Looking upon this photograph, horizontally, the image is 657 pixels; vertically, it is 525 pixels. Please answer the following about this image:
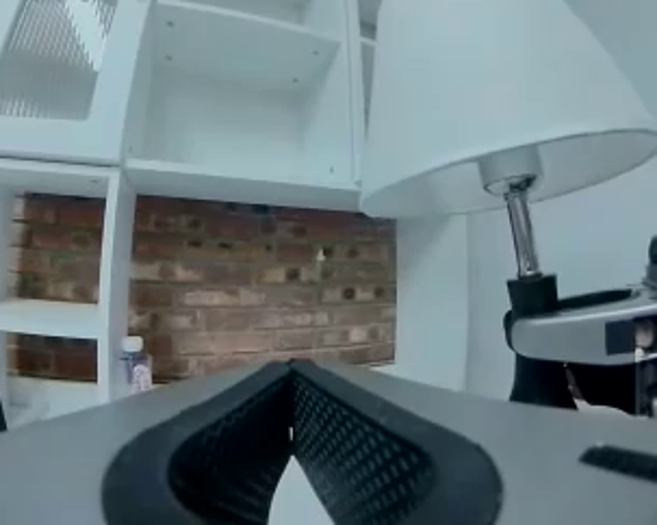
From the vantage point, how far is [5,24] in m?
0.283

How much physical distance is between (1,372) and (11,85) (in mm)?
545

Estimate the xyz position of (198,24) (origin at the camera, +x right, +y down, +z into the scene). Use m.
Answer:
(-0.242, -0.449, 0.484)

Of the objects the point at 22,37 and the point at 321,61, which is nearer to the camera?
the point at 22,37

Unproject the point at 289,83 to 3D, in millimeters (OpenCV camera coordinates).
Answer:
(-90, -445, 731)

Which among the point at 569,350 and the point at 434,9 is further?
the point at 569,350

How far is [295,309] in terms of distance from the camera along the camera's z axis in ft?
2.854

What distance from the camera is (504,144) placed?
0.139 metres

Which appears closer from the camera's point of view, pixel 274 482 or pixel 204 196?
pixel 274 482

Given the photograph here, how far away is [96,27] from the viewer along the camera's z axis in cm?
36.0

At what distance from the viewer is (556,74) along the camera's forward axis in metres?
0.133

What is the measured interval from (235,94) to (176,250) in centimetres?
41.3

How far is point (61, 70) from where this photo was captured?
0.346 metres

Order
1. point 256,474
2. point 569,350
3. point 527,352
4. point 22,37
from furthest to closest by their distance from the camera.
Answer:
point 22,37 > point 527,352 > point 569,350 > point 256,474

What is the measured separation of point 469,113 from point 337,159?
1.638 ft

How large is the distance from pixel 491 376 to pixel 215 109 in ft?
3.728

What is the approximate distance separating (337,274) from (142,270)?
508 millimetres

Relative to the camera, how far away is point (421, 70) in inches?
6.42

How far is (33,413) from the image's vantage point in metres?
0.504

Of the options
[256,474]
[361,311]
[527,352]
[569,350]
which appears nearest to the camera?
[256,474]

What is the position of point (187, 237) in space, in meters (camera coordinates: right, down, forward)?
(-0.334, -0.052, 0.735)

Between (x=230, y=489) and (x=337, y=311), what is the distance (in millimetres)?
847

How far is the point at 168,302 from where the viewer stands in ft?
2.372
